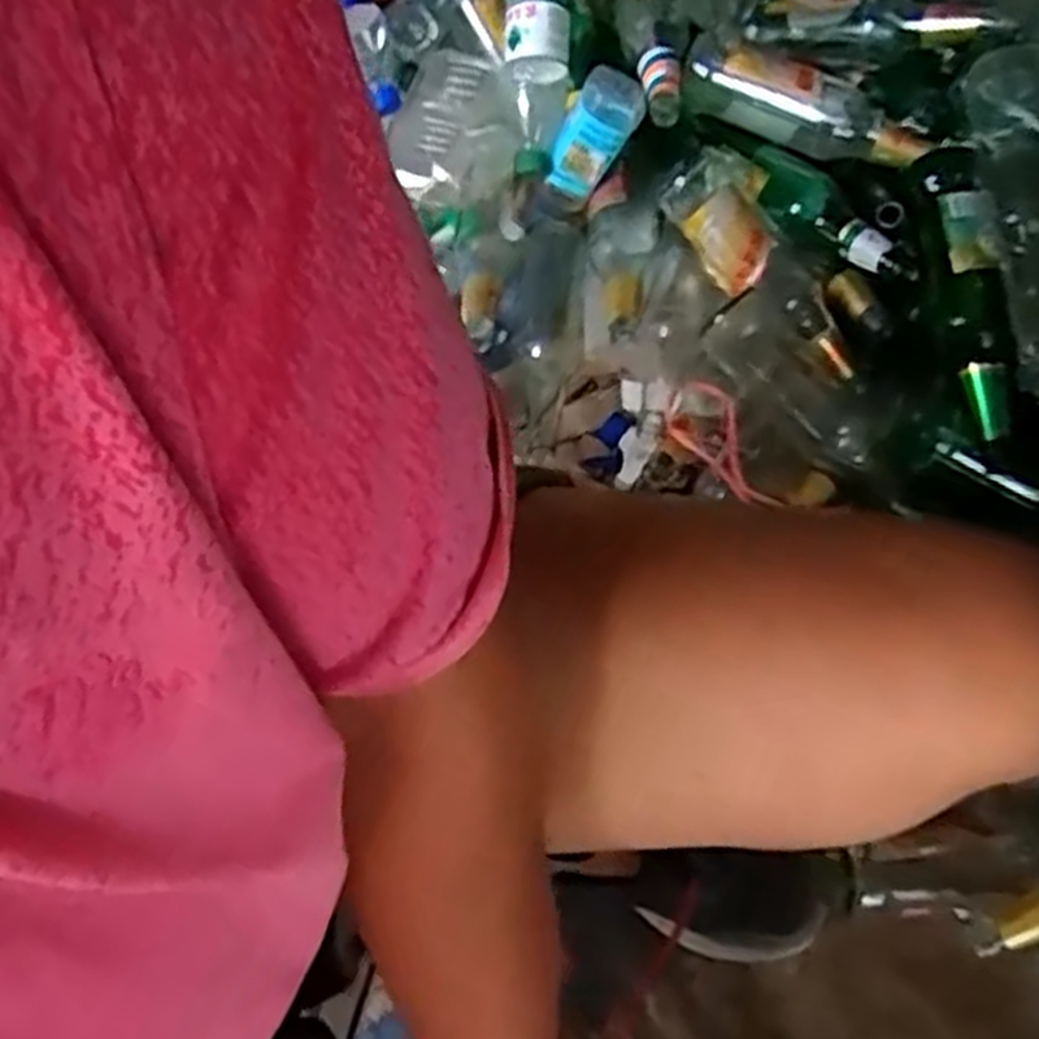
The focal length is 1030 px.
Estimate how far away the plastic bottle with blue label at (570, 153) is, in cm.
100.9
